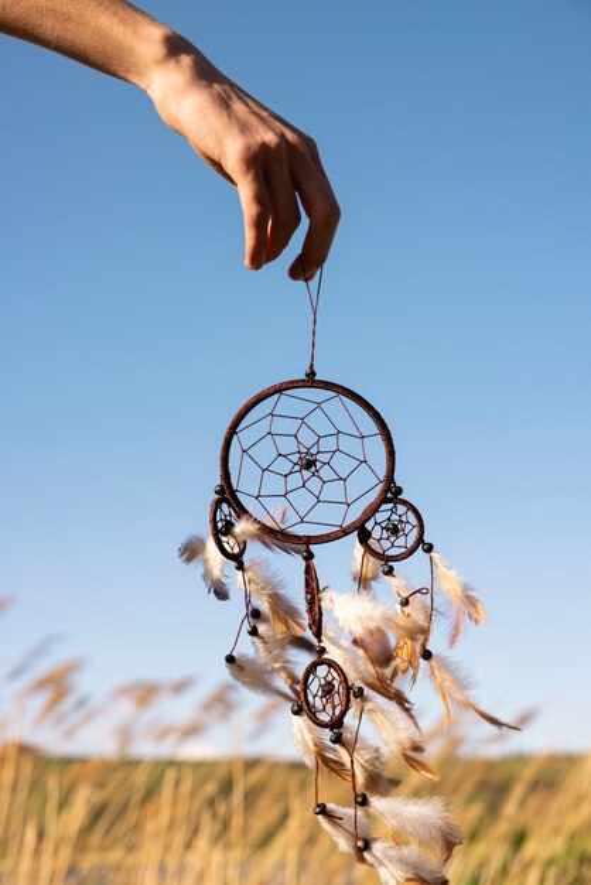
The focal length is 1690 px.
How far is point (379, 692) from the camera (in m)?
1.037
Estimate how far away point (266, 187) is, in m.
0.951
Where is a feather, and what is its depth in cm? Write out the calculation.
Pixel: (366, 615)
Opposite edges: (323, 601), (420, 631)
Size in pixels = sqrt((420 - 323)**2 + (631 - 601)**2) = 102 px
Actual size ~ 6.2 cm
Distance from the camera = focal length * actual size / size in pixels = 1690 * 6.2 / 102 = 102.7 cm
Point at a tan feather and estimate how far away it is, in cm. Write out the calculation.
Pixel: (457, 598)
Opposite edges: (437, 553), (463, 632)
Size in pixels = sqrt((463 - 437)**2 + (632 - 553)**2) = 83 px
Actual size ~ 5.3 cm
Distance from the camera = focal length * actual size / size in pixels = 1690 * 5.3 / 83 = 107.9 cm
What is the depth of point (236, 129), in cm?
94.3
